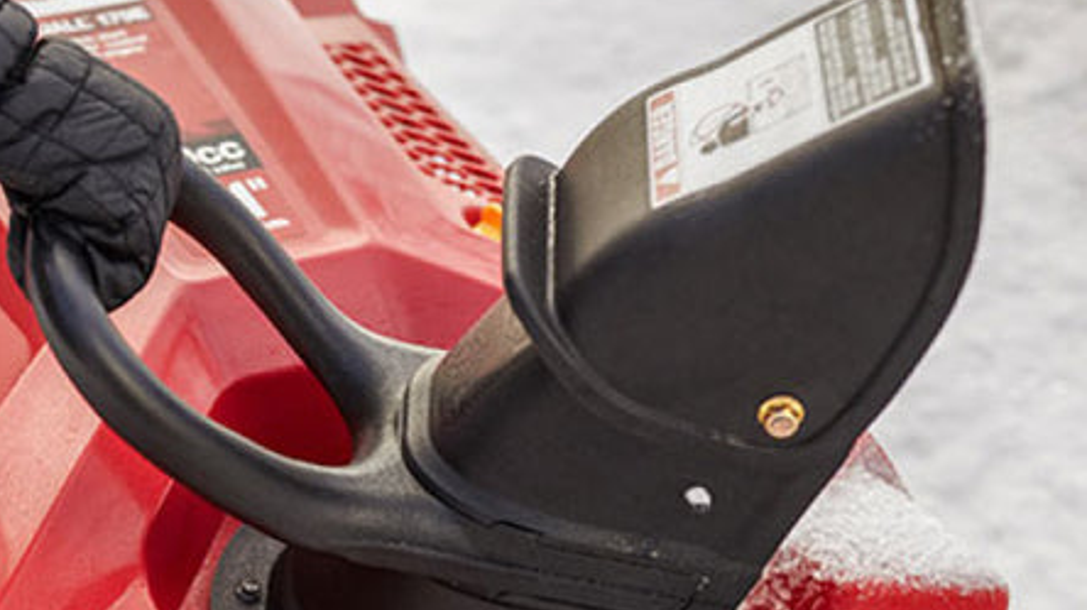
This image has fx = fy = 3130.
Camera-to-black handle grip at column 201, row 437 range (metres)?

1.28 m

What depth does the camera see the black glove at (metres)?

1.30 m

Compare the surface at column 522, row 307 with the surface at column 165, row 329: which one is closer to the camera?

the surface at column 522, row 307

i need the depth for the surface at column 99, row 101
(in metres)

1.31 m

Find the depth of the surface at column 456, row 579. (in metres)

1.32 m

